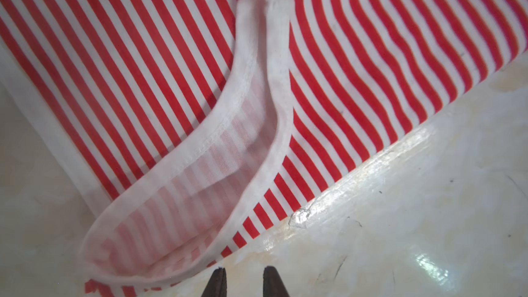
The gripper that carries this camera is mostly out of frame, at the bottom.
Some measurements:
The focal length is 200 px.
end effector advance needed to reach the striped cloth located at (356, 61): 64 millimetres
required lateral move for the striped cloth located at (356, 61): right
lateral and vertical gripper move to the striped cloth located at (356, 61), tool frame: right 66 millimetres / up 85 millimetres
